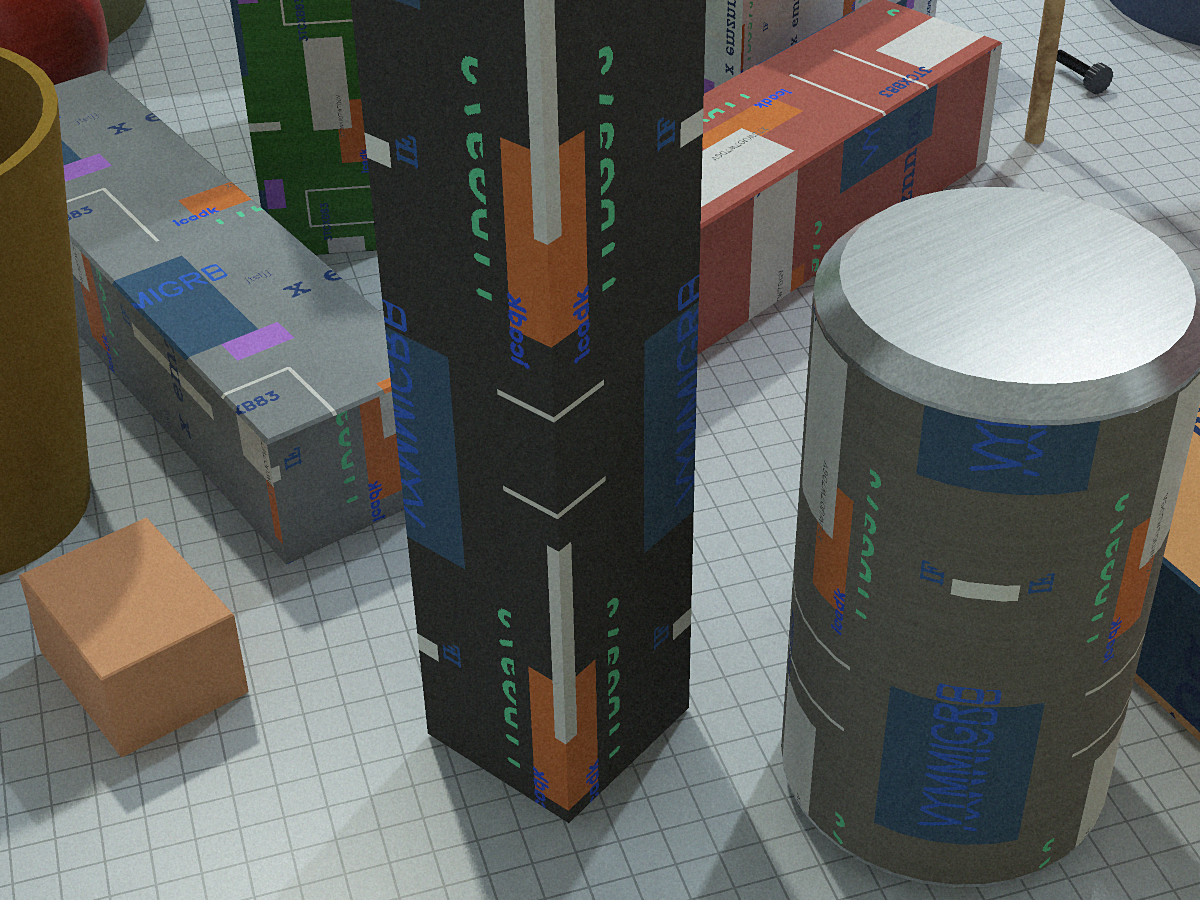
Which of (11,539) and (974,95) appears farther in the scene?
(974,95)

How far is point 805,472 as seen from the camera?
0.332 meters

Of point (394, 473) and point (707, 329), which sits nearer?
point (394, 473)

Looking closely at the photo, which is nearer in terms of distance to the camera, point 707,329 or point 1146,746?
point 1146,746

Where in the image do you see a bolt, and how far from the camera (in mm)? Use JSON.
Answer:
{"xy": [1091, 75], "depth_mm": 603}

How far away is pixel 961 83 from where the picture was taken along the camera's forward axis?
543 mm

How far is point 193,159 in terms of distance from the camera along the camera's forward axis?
51.0 centimetres

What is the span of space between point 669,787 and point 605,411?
0.322 feet

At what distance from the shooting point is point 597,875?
0.367 m

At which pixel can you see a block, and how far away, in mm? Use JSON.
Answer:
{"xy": [135, 635], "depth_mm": 387}

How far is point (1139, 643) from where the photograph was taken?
34.0 cm

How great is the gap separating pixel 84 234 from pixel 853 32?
0.758ft

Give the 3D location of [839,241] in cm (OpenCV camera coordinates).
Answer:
(4.2, -3.6, 32.5)

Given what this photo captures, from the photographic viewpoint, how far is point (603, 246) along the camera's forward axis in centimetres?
30.2

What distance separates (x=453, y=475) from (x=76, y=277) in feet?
0.632

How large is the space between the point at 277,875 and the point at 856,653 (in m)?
0.124

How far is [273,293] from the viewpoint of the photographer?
0.459 metres

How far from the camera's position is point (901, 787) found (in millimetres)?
346

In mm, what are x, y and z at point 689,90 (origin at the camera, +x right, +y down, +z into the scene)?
(15, -58, 304)
